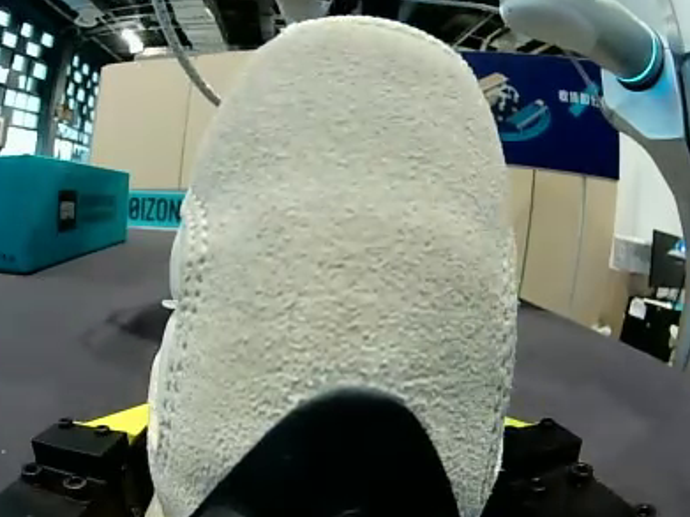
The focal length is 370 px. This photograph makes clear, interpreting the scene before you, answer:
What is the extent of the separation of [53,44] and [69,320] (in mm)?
7700

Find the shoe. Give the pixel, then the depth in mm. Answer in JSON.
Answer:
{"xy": [341, 239], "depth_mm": 56}

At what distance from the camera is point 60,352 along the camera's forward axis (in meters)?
0.17

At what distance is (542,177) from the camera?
228.1 centimetres

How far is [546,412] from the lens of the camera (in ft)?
0.59

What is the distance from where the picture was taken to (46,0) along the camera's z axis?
3.56 metres

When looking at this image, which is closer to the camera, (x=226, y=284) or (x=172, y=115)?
(x=226, y=284)

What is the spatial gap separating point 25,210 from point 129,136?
92.70 inches

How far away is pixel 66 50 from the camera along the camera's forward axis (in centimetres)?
471.2

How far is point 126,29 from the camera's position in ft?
16.51

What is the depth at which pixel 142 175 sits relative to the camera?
7.400 feet

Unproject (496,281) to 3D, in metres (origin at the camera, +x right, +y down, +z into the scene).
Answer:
(0.026, 0.004, 0.060)

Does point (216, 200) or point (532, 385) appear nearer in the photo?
point (216, 200)

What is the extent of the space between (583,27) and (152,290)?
2.049 feet

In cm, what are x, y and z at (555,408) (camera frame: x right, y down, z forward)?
(12.6, 8.7, 18.3)

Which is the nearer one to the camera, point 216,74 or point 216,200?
point 216,200

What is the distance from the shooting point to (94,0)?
404.3 centimetres

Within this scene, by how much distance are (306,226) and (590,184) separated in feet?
9.62
